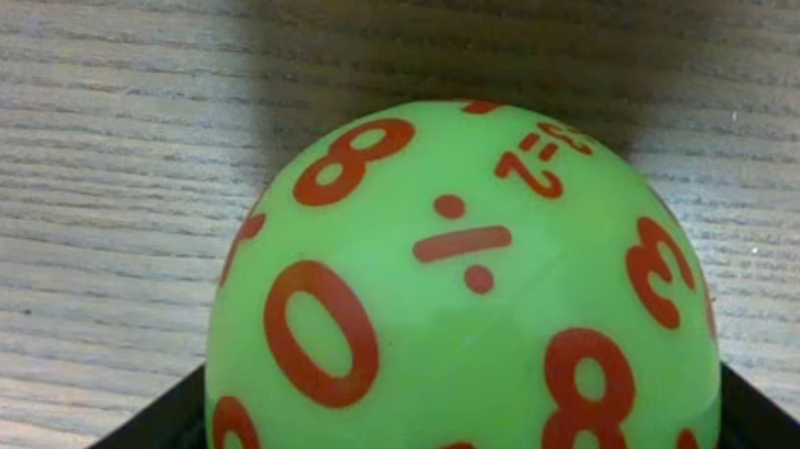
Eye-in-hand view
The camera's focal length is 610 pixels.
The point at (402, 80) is 0.0 inches above the table.
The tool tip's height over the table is 0.8 inches.
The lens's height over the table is 3.6 inches.
